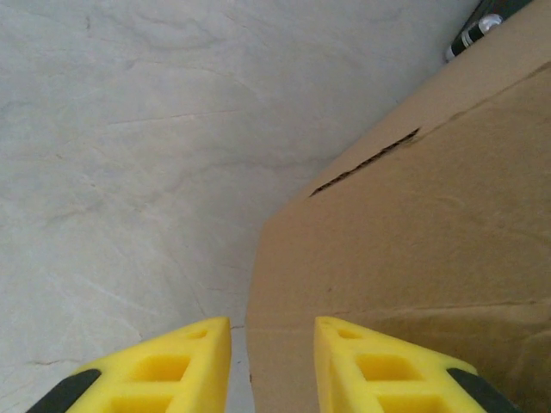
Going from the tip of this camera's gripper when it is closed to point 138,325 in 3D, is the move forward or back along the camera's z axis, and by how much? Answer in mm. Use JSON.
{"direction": "forward", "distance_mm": 114}

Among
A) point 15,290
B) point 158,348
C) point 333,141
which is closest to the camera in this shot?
point 158,348

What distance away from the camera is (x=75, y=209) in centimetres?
21.2

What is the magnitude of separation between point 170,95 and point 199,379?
0.238 metres

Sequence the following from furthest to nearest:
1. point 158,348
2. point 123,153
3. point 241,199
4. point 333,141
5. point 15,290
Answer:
point 333,141 → point 241,199 → point 123,153 → point 15,290 → point 158,348

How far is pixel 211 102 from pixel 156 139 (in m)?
0.056

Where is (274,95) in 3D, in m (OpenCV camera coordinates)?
(0.003, -0.098, 0.295)

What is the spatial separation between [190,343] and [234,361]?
164mm

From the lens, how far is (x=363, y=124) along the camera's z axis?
12.77 inches

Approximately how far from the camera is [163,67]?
0.263 metres

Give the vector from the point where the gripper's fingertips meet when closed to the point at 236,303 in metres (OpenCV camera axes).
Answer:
(-0.024, 0.031, 0.140)

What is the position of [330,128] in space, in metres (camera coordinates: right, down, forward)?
(0.054, -0.072, 0.307)

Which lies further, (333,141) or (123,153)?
(333,141)

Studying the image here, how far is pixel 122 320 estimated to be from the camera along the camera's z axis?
204 millimetres

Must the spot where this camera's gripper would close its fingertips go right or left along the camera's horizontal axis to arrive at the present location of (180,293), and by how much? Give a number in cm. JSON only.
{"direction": "left", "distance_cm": 6.0}

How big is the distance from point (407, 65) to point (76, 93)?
0.331 meters

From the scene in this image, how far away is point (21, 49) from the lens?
8.95 inches

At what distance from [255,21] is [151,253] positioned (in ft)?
0.756

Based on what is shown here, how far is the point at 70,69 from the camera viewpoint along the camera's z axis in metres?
0.236

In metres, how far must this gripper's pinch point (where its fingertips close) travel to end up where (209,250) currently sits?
0.150

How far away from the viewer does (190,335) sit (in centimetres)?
7.9

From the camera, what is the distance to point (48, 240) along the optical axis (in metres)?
0.202

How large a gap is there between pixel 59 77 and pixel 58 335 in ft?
0.559

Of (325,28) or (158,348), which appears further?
(325,28)

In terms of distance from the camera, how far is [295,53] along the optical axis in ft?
1.042

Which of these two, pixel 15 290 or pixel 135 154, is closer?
pixel 15 290

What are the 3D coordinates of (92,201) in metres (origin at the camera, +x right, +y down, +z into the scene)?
(-0.115, -0.004, 0.217)
